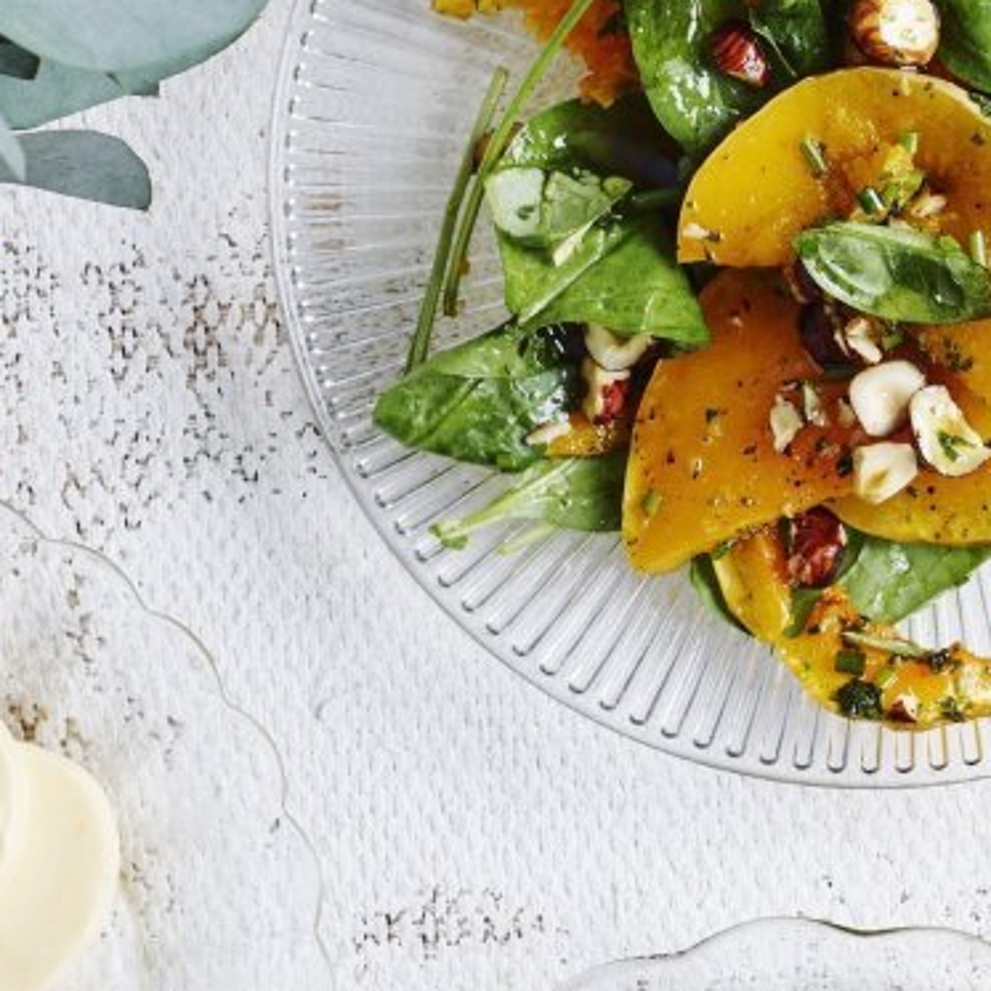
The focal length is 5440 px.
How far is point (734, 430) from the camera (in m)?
0.988
